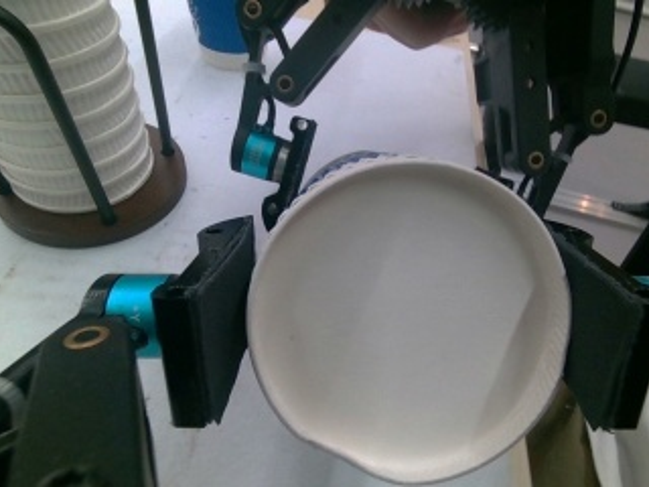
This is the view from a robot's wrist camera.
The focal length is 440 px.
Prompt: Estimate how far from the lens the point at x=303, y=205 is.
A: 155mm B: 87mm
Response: B

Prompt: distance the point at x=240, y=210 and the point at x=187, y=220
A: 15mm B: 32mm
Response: B

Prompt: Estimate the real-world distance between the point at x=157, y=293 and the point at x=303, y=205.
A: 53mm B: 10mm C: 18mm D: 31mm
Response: D

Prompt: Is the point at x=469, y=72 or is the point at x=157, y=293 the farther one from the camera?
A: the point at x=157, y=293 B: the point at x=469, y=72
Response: B

